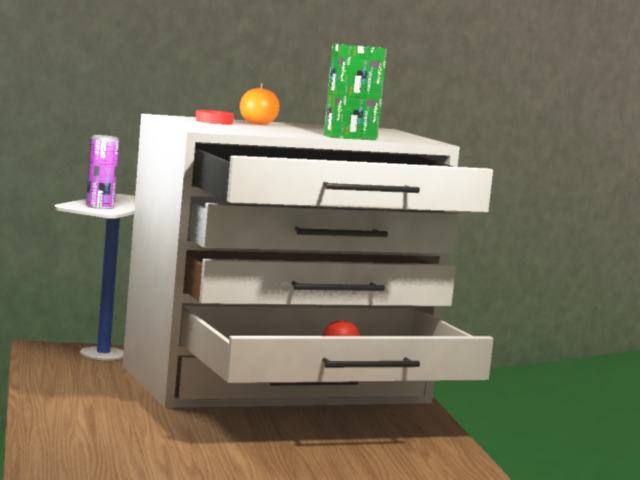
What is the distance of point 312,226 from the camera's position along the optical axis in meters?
2.63

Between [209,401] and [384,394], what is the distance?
334mm

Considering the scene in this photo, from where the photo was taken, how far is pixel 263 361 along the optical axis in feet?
8.05

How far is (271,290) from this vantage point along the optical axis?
2614 mm

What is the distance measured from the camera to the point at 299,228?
2.59 metres

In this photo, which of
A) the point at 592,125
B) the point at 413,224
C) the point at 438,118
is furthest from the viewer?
the point at 592,125

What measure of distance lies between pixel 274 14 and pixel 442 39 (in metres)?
0.92

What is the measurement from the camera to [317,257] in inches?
116.17

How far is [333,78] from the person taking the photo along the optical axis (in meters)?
2.73

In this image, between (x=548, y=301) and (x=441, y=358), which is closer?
(x=441, y=358)

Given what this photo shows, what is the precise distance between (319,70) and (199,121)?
10.943 ft

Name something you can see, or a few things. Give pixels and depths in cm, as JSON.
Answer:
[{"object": "box", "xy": [355, 92], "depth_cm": 273.1}, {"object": "can", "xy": [102, 172], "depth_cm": 283.8}]

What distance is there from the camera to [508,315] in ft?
23.28

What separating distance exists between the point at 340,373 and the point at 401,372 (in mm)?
111

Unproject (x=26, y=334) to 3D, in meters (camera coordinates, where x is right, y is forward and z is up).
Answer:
(-1.043, 5.437, -0.336)

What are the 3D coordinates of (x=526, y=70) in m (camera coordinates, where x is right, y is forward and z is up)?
(0.928, 6.873, 0.762)

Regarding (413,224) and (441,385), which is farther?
(441,385)

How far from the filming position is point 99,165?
2.84 meters
